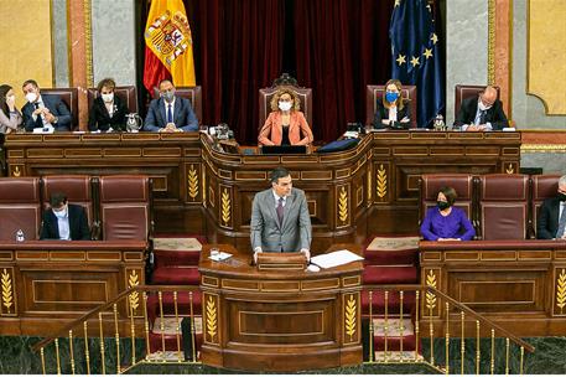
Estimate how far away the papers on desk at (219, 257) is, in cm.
1360.9
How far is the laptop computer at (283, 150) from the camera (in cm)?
1632.8
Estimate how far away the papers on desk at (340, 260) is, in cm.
1348.4
